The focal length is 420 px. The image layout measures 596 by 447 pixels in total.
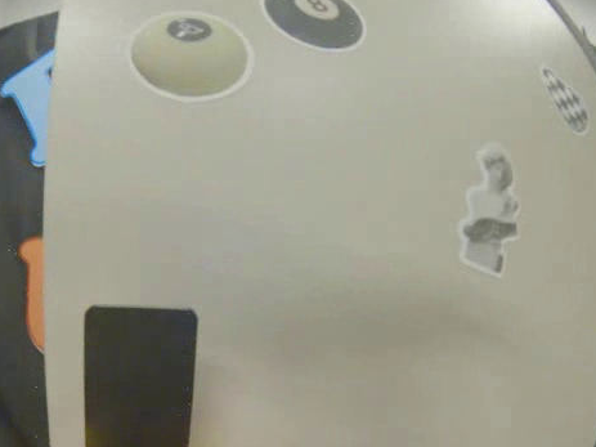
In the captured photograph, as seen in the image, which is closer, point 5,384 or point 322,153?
point 322,153

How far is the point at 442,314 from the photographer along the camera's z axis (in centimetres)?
18.4

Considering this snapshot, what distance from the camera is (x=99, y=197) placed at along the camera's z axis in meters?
0.15

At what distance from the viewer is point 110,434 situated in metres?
0.10

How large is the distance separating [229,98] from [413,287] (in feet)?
0.39

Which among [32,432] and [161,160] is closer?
[161,160]

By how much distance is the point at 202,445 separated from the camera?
14.6 cm

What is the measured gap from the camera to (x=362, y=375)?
170mm

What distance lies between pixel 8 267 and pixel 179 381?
2.831 feet

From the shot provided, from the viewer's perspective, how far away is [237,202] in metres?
0.17

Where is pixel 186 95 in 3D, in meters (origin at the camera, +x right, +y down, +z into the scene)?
(-0.042, -0.064, 0.170)

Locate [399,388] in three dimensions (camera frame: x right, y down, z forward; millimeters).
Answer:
(51, 79, 174)

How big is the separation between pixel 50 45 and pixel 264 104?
3.122ft

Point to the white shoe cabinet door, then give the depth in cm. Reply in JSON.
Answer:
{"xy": [326, 281], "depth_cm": 17.2}

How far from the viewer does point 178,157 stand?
0.540 feet

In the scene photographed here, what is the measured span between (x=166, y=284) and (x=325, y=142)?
96 mm

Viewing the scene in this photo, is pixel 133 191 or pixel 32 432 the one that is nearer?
pixel 133 191

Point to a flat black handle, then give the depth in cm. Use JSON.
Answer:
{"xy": [139, 436], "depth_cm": 10.7}

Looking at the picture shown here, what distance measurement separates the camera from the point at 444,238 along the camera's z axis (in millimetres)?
189
